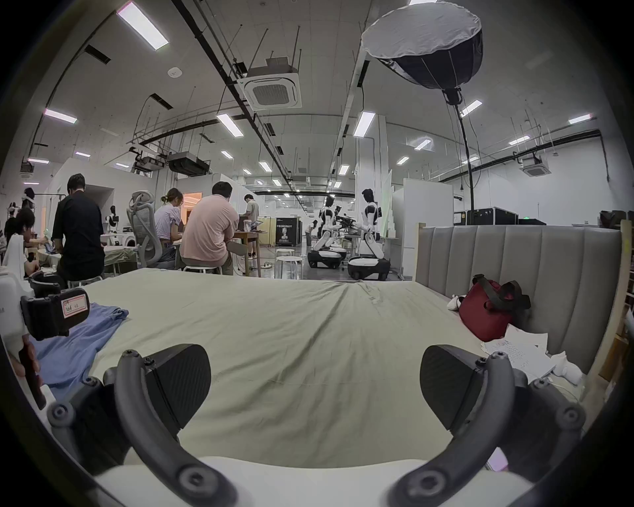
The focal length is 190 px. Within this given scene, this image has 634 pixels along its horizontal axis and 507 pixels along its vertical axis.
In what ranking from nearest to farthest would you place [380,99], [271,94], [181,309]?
1. [181,309]
2. [271,94]
3. [380,99]

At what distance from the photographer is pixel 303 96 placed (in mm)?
4347

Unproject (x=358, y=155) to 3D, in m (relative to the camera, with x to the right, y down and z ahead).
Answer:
(1.390, -3.279, 5.642)

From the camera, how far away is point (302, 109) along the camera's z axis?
16.419 feet

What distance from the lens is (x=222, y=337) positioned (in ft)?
1.396

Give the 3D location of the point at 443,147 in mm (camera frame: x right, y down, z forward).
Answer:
(5095, -4313, 5673)

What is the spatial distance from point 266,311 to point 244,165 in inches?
325.52

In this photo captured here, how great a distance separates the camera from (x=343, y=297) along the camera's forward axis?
80.9 cm

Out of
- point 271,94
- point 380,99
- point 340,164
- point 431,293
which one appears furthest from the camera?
point 340,164

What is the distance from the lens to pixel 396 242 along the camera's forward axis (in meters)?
3.343

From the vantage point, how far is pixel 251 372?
12.51 inches

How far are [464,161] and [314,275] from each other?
7.711m

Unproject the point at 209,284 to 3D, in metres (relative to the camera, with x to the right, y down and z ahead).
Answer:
(-0.560, 0.159, 0.869)

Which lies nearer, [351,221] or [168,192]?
[168,192]

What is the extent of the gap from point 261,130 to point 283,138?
199.5 cm

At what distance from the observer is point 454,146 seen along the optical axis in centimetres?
554.3

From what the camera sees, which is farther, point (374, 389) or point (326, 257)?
point (326, 257)

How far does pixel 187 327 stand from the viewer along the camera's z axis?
17.22 inches

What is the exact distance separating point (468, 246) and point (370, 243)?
8.055ft

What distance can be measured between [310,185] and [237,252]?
22.800 ft

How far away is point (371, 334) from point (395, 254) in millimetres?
3215

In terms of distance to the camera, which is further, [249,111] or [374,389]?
[249,111]

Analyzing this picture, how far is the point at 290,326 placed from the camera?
0.531 m
